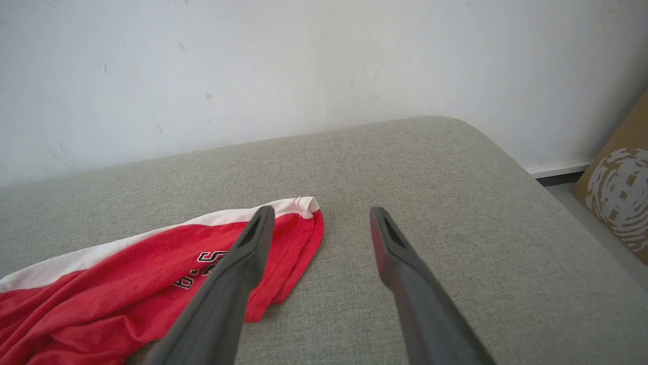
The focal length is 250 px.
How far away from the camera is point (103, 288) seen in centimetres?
19.2

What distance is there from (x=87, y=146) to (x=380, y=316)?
2.188 ft

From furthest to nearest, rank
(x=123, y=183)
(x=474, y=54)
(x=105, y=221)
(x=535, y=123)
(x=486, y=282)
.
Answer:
1. (x=535, y=123)
2. (x=474, y=54)
3. (x=123, y=183)
4. (x=105, y=221)
5. (x=486, y=282)

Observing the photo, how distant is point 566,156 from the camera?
63.9 cm

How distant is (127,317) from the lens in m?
0.182

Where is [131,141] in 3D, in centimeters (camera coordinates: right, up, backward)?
(-40.4, 12.6, -51.2)

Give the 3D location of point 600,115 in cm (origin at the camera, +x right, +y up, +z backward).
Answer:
(65.7, 20.4, -55.8)

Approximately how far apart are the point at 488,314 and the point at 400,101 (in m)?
0.427

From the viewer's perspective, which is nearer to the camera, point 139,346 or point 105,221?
point 139,346

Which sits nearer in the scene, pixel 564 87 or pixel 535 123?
pixel 564 87

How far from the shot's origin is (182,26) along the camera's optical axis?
38.3 cm

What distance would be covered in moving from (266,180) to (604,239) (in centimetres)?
83.9

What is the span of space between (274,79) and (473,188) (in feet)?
1.224

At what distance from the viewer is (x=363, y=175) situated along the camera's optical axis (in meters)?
0.316

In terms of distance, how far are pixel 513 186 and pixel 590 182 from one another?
0.617 metres

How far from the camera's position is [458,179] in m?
0.298

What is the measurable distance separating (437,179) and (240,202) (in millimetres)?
238

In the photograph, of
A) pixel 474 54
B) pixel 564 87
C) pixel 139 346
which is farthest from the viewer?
pixel 564 87

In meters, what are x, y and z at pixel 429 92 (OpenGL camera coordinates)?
(0.207, 0.216, -0.491)

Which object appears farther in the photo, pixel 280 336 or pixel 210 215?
pixel 210 215

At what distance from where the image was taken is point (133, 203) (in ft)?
1.035

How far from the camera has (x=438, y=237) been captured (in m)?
0.238

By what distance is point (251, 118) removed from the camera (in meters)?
0.500
